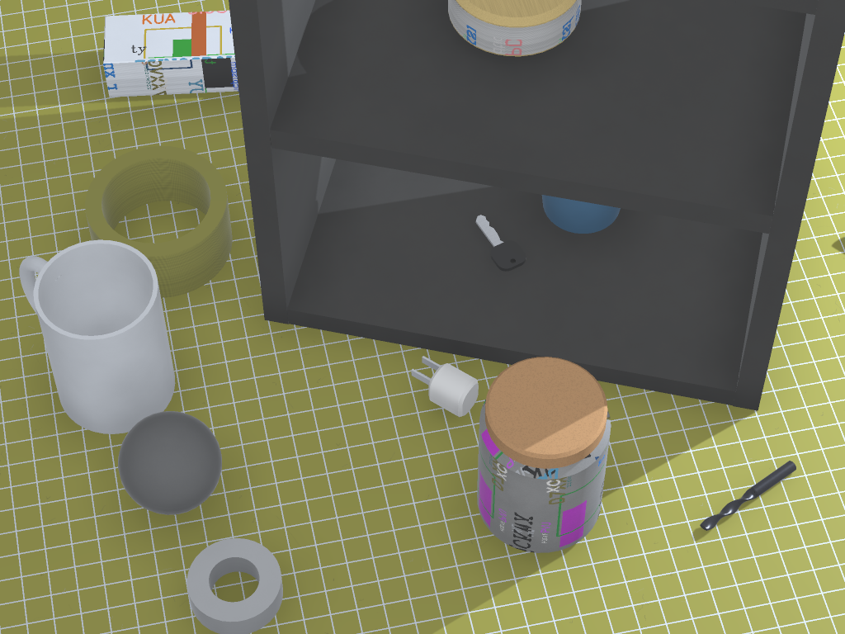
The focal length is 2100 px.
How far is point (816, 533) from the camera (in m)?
1.36
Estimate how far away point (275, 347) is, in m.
1.45
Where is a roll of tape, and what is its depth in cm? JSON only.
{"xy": [224, 564], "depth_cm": 133.5}
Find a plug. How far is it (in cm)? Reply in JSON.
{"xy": [450, 387], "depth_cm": 139.6}
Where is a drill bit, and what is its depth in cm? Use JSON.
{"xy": [751, 494], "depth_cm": 137.3}
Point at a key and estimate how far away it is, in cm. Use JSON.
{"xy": [501, 248], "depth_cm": 147.3}
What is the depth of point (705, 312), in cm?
144.4
